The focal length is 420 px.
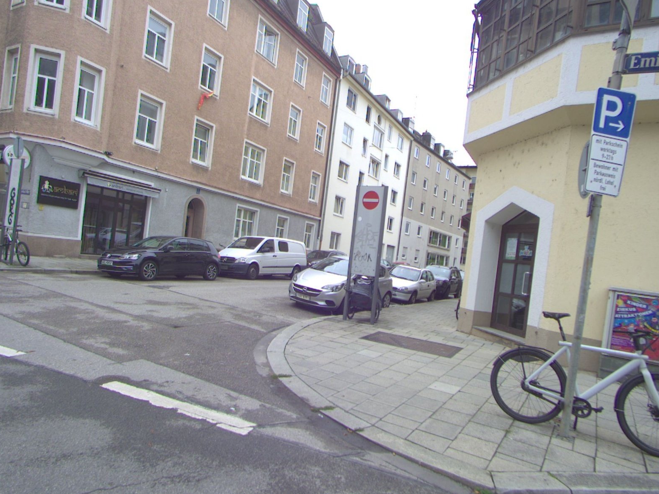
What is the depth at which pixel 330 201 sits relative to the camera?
3162cm

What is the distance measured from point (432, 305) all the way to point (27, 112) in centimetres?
1522

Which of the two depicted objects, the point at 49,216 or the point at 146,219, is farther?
the point at 146,219

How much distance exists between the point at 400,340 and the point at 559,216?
337 cm

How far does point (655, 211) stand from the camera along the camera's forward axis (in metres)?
6.39

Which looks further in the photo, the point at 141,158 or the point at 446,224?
the point at 446,224

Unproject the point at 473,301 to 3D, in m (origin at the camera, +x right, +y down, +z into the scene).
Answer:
(3.10, 1.14, 8.99)

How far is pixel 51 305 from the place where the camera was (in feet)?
23.6

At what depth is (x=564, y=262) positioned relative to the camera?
6.90 m

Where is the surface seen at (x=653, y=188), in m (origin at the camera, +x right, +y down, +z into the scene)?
(4.93, -0.86, 6.42)

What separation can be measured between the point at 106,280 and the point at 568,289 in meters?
11.0

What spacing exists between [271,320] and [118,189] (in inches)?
435

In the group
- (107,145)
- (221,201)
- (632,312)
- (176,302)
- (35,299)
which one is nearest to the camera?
(632,312)

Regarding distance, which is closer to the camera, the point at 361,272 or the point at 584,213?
the point at 584,213

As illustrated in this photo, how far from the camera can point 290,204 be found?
89.1 ft

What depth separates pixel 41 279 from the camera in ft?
33.3

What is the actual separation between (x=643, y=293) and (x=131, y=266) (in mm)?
11927

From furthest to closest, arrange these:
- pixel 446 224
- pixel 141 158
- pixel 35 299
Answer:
pixel 446 224
pixel 141 158
pixel 35 299

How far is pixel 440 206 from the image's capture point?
53.8 meters

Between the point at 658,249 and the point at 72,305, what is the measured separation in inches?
383

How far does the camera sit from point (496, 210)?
28.3 ft

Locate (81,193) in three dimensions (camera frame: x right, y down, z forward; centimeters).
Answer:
(-921, -192, 1533)

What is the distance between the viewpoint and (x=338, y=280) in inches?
426
